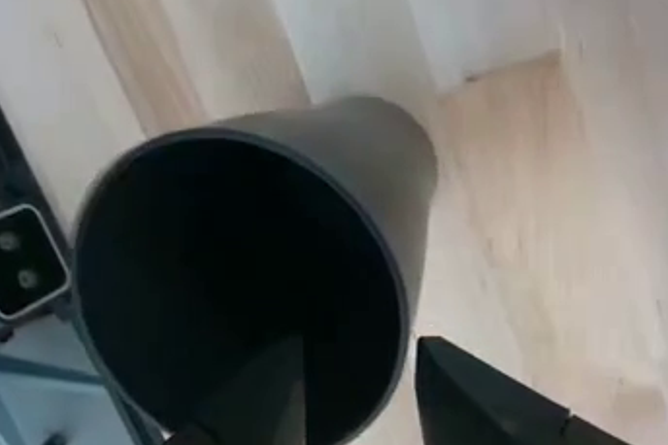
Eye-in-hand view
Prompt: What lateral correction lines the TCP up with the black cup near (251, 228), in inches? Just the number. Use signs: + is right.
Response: -1.2

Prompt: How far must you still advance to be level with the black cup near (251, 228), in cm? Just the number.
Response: 9.7

